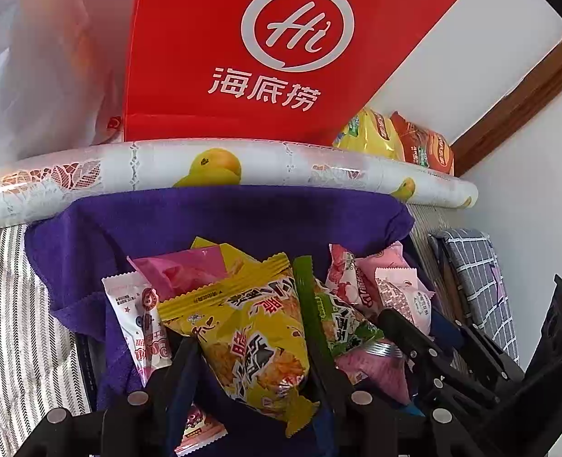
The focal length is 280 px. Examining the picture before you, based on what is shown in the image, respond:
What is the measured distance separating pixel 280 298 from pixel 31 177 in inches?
7.00

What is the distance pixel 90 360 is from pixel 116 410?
0.093m

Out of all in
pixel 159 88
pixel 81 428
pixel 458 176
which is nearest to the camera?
pixel 81 428

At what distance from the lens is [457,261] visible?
340 mm

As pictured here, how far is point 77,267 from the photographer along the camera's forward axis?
136 millimetres

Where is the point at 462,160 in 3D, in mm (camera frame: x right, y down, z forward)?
(461, -190, 587)

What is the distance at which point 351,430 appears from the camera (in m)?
0.062

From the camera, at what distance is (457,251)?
0.349 meters

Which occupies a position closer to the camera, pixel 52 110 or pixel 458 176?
pixel 52 110

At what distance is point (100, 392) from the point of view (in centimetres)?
11.2

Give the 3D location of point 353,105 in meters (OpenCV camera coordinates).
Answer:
(0.075, -0.126, 0.259)

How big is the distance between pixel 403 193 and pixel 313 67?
199 millimetres

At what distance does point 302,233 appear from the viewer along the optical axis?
0.870 feet

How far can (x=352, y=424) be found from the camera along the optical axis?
0.064 meters

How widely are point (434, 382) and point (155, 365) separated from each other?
0.516 feet

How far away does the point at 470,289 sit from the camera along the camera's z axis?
31.9 cm

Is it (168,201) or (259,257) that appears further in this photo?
(259,257)
